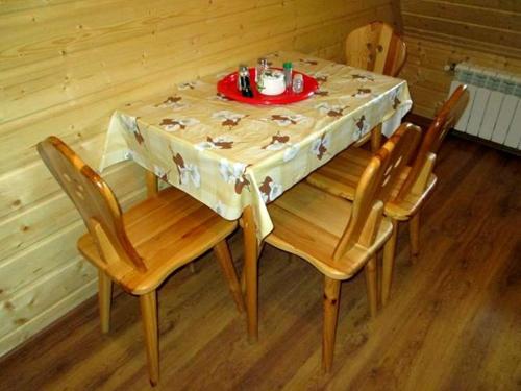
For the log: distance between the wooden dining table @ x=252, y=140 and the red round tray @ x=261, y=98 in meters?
0.30
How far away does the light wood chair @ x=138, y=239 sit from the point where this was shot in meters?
1.88
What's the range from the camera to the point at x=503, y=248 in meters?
2.50
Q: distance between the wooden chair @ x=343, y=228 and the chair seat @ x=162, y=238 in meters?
0.62
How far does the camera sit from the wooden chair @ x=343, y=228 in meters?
1.91
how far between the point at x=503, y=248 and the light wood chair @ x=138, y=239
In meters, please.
1.63
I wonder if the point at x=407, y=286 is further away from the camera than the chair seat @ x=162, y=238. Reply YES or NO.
YES.
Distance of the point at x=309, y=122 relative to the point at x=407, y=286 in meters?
0.91
